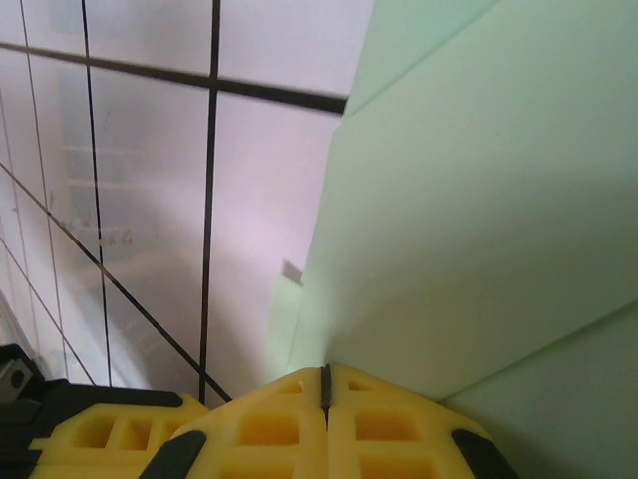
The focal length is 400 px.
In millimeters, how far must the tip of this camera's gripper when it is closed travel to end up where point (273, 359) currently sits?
25

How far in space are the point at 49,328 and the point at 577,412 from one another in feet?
1.288

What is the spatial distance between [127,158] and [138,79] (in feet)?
0.109

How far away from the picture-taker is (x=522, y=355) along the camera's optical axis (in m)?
0.064

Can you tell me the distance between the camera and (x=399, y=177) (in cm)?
7.4

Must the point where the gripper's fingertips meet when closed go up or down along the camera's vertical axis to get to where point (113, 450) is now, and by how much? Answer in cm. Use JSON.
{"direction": "down", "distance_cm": 2.3}

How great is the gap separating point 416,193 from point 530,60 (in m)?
0.027

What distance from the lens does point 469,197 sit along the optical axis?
65 mm

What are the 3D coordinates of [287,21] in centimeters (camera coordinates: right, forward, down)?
(-0.7, 8.6, -4.9)

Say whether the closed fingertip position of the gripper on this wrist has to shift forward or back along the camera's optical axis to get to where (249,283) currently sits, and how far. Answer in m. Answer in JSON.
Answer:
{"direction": "forward", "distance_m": 0.021}

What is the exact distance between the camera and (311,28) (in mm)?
82

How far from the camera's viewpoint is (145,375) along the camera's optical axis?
0.189 metres

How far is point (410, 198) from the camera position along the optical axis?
7.3cm

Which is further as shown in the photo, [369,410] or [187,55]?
[187,55]

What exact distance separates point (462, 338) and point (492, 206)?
0.024 metres

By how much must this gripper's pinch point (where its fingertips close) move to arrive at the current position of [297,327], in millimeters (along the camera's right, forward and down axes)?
(-8, 9, -13)

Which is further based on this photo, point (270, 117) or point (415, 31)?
point (270, 117)

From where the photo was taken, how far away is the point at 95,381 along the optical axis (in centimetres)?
26.1

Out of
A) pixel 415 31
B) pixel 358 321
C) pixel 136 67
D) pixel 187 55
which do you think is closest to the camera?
pixel 415 31

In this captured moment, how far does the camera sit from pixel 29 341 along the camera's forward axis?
432 millimetres

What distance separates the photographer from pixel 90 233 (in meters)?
0.209

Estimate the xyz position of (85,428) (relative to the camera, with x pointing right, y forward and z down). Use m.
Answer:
(-0.069, 0.115, 0.054)

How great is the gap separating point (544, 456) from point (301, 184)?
0.229ft

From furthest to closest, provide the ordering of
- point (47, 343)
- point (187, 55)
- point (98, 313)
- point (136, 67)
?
point (47, 343), point (98, 313), point (136, 67), point (187, 55)

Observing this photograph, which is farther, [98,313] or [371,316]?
[98,313]

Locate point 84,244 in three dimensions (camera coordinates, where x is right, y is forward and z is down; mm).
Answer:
(-133, 222, 1)

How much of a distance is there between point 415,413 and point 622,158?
0.050 m
